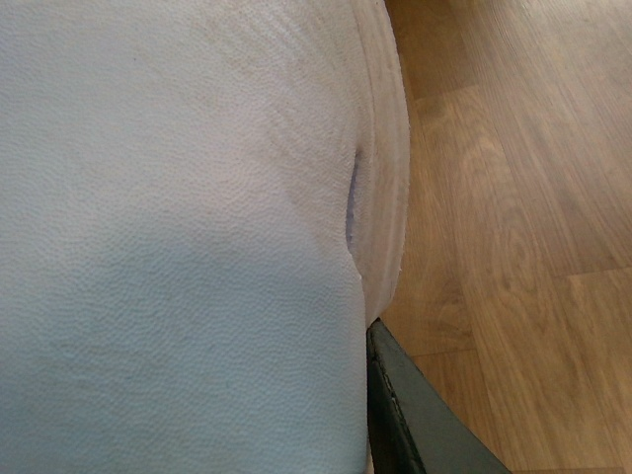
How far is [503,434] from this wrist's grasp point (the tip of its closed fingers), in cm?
34.9

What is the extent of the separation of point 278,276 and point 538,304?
0.414 meters

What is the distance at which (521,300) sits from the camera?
407mm

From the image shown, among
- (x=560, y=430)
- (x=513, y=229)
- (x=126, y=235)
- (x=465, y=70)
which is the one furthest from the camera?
(x=465, y=70)

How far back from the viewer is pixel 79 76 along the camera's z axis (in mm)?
66

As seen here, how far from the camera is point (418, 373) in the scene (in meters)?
0.077

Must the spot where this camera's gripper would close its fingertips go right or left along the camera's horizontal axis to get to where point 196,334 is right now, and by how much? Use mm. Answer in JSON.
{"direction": "left", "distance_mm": 26}

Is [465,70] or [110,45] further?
[465,70]

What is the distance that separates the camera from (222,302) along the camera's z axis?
61mm

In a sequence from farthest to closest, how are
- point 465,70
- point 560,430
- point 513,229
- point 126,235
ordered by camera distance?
point 465,70 → point 513,229 → point 560,430 → point 126,235

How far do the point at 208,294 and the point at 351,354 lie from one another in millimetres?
28

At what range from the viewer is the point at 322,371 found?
0.065 metres

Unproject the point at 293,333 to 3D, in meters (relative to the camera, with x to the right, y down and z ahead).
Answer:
(-0.004, 0.015, 0.063)

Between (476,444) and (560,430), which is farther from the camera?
(560,430)

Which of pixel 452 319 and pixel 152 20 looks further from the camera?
pixel 452 319

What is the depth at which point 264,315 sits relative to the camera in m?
0.062

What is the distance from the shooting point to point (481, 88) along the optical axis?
0.530 m

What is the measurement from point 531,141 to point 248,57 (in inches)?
19.53

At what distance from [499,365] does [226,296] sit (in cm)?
39.8

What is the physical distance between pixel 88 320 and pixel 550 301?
0.437 metres

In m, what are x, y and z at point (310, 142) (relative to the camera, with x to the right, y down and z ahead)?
(-0.001, -0.018, 0.071)

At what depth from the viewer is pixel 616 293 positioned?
0.382 m

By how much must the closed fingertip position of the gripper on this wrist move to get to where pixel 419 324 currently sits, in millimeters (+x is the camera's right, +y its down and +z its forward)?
(108, 71, 342)

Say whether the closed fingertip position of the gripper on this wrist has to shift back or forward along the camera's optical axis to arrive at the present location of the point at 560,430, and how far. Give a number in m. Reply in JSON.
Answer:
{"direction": "forward", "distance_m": 0.250}

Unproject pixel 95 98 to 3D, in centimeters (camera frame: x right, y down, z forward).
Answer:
(-3.7, -2.4, 6.5)

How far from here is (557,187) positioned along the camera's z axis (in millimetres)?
441
